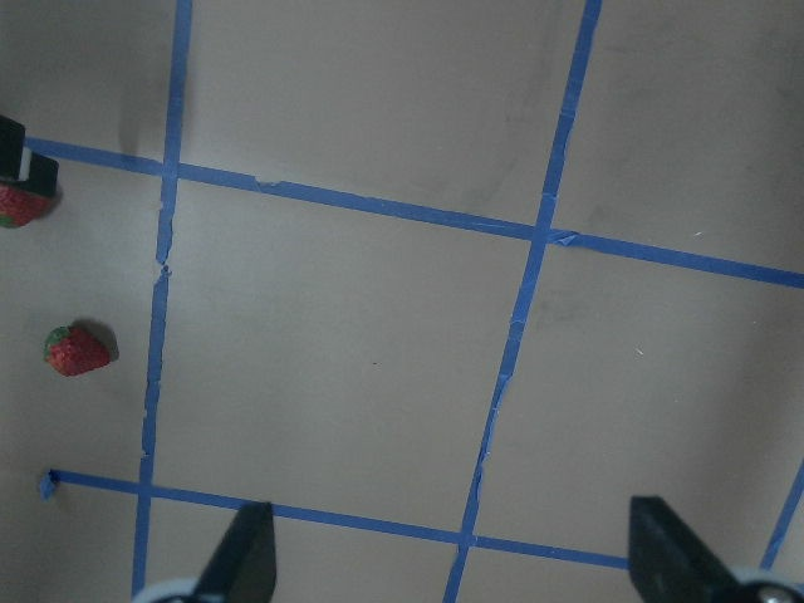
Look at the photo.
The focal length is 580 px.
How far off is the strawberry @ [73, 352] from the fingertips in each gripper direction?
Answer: It's 22.8 cm left, 0.4 cm up and 21.5 cm forward.
